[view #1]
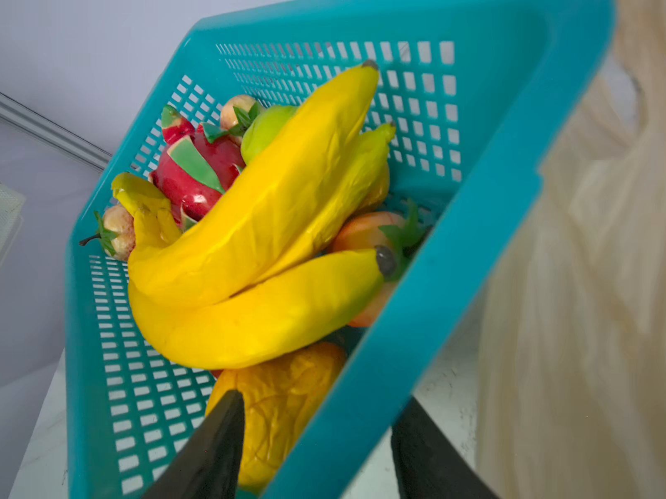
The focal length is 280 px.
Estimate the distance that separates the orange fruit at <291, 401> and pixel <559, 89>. 15.3 centimetres
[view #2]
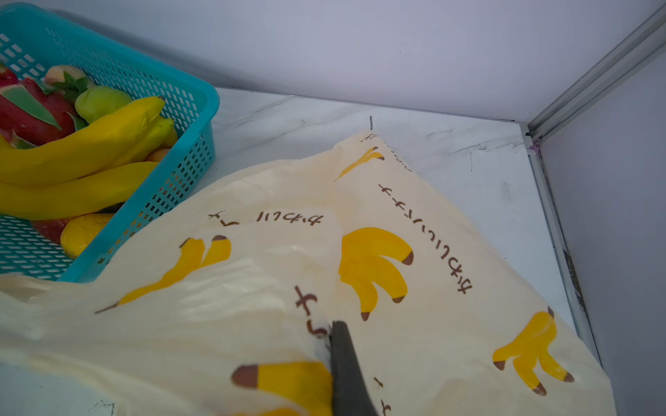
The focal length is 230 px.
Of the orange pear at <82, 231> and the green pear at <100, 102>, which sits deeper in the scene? the green pear
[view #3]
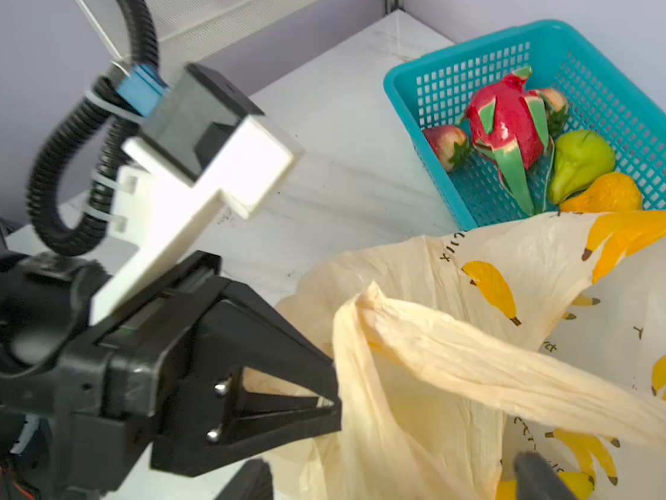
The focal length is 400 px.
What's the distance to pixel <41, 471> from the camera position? 42.5 centimetres
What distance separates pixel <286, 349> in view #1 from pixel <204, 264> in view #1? 5.3 centimetres
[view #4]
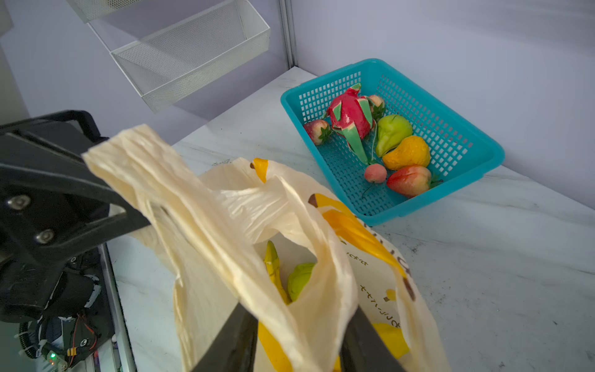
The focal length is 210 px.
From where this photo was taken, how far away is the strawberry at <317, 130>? 47.9 centimetres
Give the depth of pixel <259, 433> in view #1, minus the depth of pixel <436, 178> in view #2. -24.0 centimetres
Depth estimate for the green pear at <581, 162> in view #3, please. 43.1 centimetres
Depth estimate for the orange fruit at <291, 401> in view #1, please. 14.4 centimetres
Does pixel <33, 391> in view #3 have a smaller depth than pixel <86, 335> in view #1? yes
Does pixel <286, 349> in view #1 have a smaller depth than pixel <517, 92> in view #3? yes
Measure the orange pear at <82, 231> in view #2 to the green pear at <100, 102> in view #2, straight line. 17.3 centimetres
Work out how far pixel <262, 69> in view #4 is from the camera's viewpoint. 72.1 centimetres
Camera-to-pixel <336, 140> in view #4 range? 51.7 centimetres
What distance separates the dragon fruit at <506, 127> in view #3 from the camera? 44.7 centimetres
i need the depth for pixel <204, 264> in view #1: 12.8 centimetres
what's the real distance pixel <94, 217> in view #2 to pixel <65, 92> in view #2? 20.0 centimetres
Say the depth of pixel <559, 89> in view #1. 7.6 centimetres
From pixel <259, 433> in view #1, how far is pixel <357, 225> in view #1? 10.8 centimetres
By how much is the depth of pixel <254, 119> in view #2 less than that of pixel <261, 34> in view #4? 9.6 centimetres
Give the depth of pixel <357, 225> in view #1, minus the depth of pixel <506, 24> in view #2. -15.5 centimetres
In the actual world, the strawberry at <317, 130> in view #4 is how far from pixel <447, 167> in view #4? 26.7 centimetres
